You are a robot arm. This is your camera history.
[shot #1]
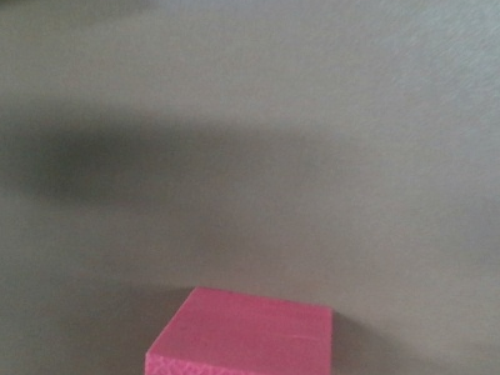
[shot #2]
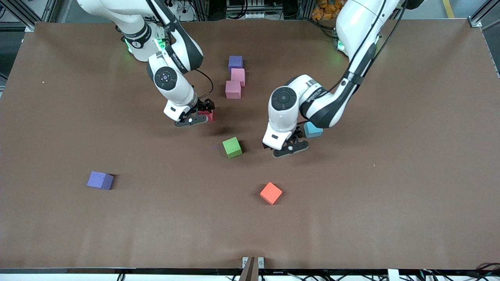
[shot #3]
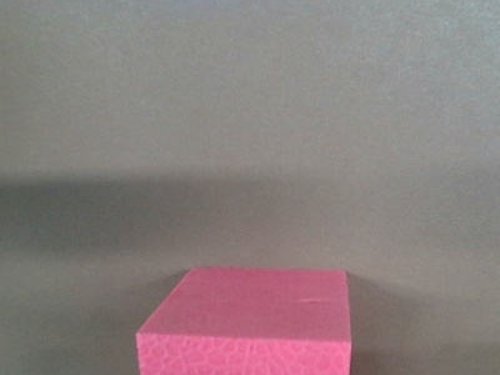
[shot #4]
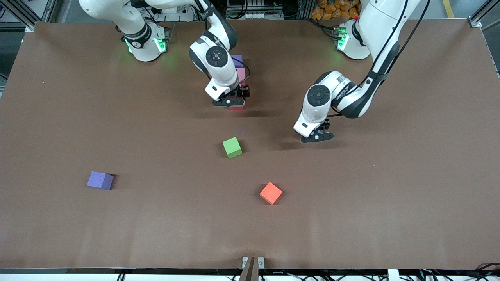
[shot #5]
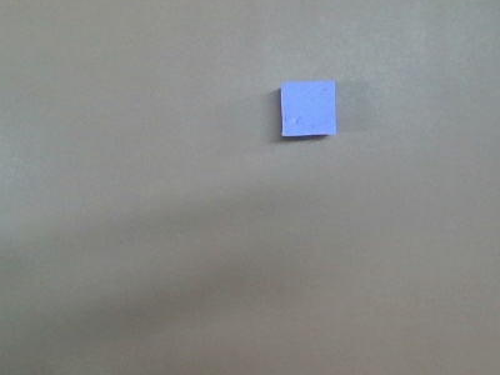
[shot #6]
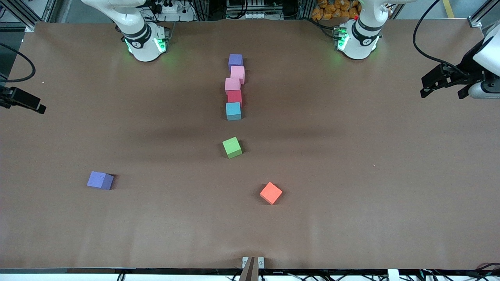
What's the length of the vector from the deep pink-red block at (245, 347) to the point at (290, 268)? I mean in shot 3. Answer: 6.1 cm
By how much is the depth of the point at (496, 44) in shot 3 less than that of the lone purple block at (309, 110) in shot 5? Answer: 37.5 cm
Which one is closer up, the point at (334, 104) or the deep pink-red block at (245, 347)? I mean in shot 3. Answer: the deep pink-red block at (245, 347)
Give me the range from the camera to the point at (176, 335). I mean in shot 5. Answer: 64.3 cm
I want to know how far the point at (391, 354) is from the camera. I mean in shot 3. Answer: 18.7 cm
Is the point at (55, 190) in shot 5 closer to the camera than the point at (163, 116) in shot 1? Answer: no
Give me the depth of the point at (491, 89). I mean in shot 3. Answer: 16.6 cm
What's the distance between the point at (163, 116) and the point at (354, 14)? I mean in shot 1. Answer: 8.4 cm
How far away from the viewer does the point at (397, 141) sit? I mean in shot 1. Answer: 18.7 cm
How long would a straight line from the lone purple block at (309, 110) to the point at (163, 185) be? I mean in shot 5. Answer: 21.1 cm
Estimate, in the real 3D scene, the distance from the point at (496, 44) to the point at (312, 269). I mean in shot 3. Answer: 10.4 cm
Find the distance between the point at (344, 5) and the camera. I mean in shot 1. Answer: 18.1 cm
